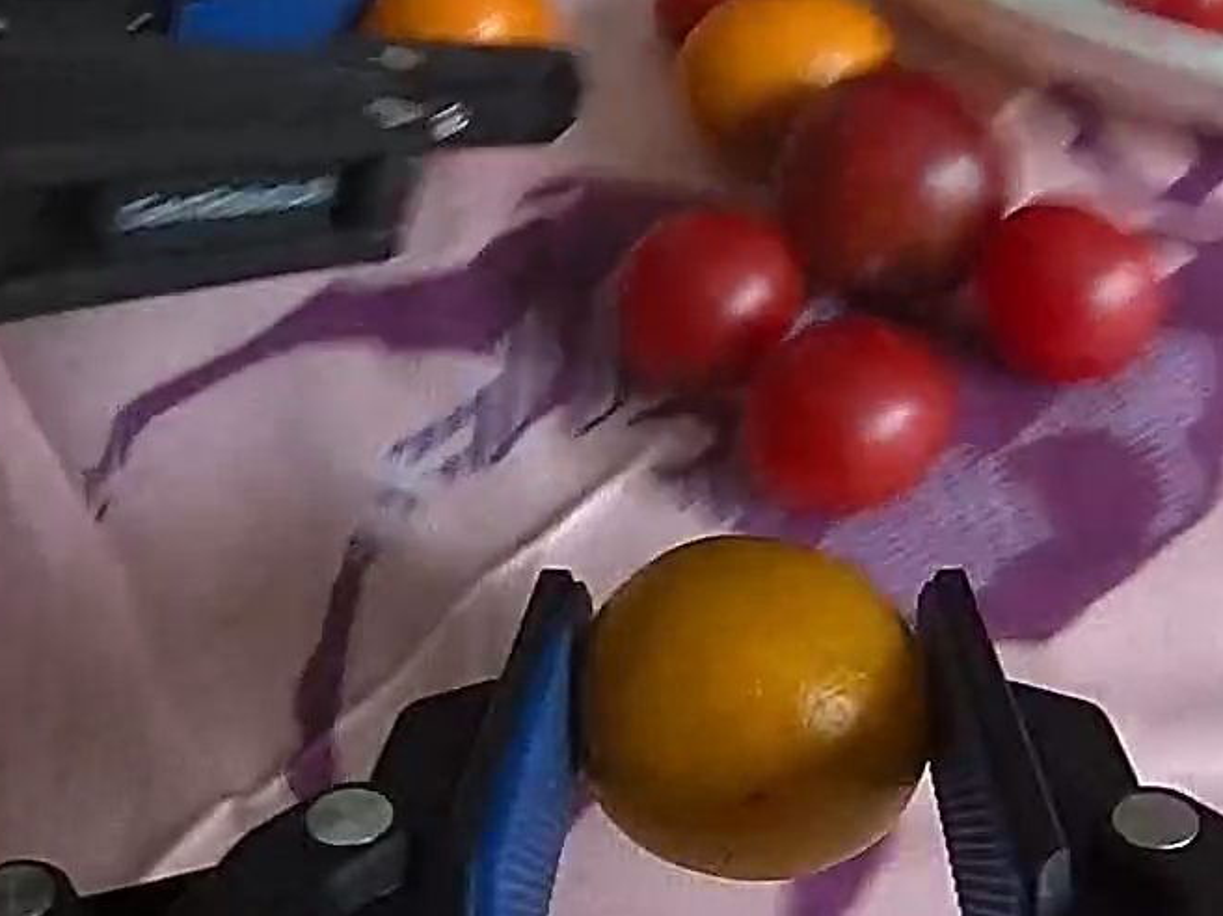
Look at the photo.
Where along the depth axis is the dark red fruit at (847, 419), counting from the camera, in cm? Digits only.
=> 15.8
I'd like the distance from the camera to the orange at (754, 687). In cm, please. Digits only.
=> 10.1
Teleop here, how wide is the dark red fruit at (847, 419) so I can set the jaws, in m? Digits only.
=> 0.030
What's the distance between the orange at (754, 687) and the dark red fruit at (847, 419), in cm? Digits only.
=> 6.2
